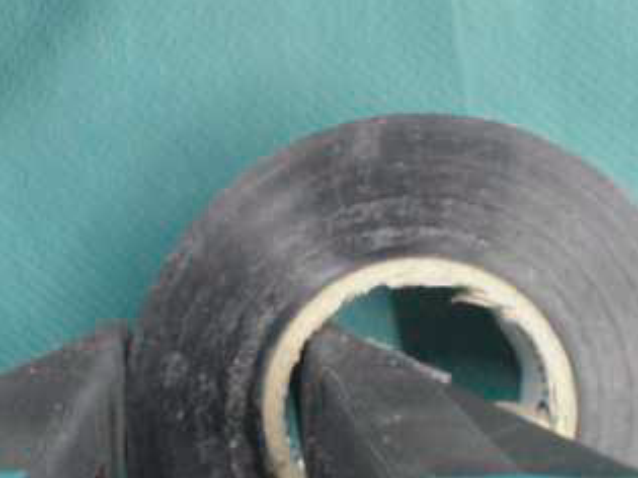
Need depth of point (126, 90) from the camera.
Looks like 0.170 m.
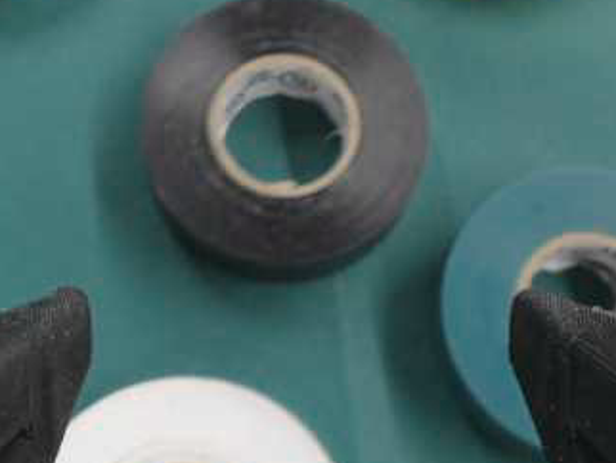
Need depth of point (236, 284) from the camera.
Looks like 0.303 m.
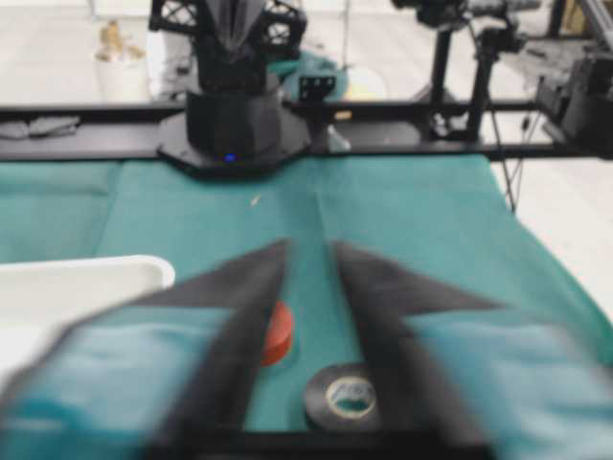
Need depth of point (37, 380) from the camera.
Looks like 0.090 m.
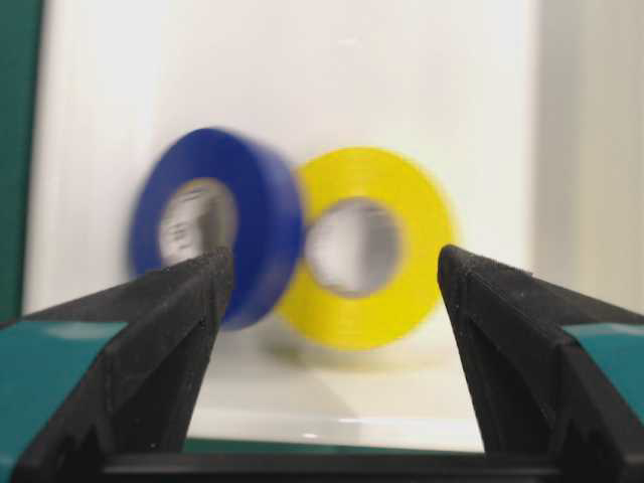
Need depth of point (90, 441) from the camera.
Looks like 0.089 m.
